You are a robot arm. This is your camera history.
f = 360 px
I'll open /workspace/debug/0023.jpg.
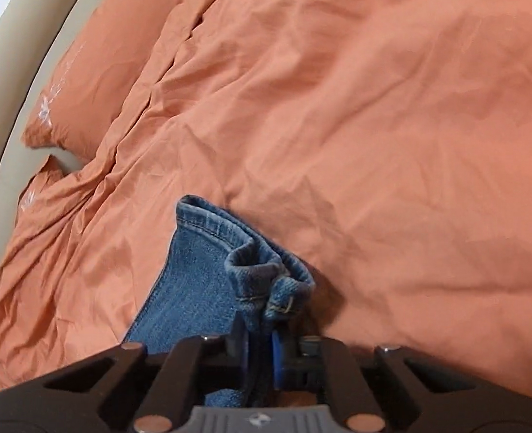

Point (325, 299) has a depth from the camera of 145 millimeters.
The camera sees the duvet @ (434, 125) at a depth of 127 millimeters.
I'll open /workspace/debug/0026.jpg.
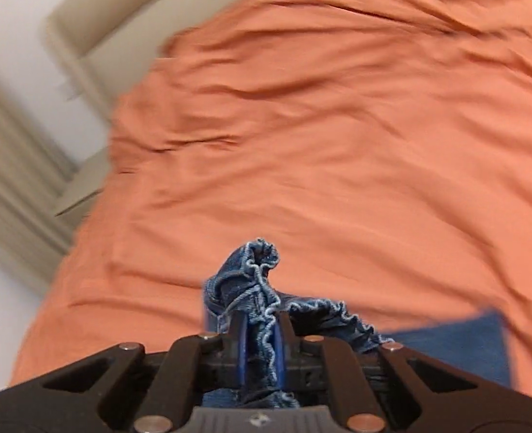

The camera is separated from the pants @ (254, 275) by 135 millimeters.
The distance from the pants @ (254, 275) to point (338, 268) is 310 millimeters.
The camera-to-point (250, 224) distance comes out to 563 millimeters.
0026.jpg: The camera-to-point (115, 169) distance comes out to 1059 millimeters.
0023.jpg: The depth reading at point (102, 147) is 756 millimeters.
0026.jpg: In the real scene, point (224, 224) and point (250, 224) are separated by 57 millimeters, point to point.
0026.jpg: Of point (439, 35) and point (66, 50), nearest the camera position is point (439, 35).
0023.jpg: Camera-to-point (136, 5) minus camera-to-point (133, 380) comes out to 720 millimeters.
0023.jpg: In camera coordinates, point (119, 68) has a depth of 800 millimeters.
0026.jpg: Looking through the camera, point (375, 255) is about 414 millimeters away.
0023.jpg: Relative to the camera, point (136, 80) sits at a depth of 756 millimeters.
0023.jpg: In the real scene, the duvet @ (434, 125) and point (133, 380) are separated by 133 millimeters, point to point.
